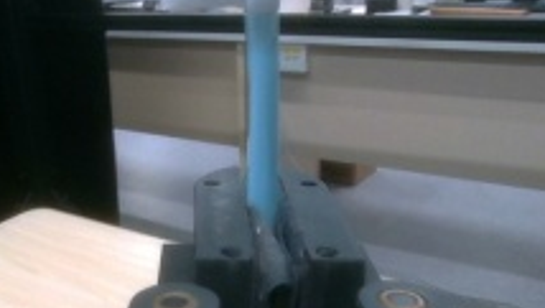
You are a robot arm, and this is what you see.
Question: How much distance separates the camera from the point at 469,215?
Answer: 2.01 meters

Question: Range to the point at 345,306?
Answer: 0.08 meters

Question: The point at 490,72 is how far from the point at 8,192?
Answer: 1.25 meters

